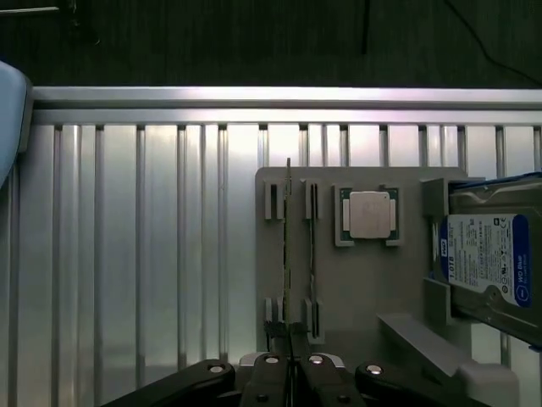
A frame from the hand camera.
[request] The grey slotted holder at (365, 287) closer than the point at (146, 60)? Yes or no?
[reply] Yes.
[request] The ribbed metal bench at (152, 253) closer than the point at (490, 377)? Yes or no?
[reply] No.
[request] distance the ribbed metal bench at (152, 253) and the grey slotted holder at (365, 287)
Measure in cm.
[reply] Approximately 20.6cm.
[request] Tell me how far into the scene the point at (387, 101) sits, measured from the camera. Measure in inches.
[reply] Approximately 13.0in.
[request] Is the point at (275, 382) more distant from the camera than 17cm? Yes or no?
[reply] No.
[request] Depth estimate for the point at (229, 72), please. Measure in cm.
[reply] Approximately 116.3cm.
